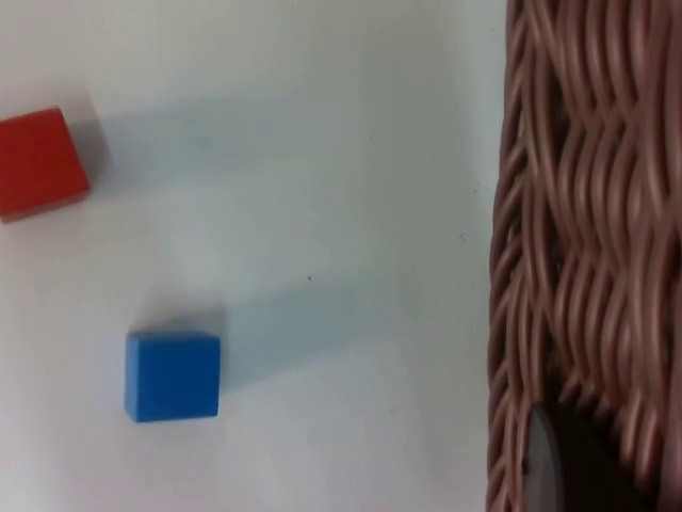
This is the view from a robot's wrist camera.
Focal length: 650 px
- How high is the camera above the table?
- about 26.3 cm
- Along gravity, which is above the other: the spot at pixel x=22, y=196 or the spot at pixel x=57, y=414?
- the spot at pixel x=22, y=196
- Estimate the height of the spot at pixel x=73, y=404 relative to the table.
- about 0.0 cm
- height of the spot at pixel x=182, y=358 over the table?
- about 2.8 cm
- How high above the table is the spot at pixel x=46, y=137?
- about 2.7 cm
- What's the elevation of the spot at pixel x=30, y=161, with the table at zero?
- about 2.8 cm
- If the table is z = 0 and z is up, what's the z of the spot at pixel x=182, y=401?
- about 2.8 cm
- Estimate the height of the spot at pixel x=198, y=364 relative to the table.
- about 2.8 cm
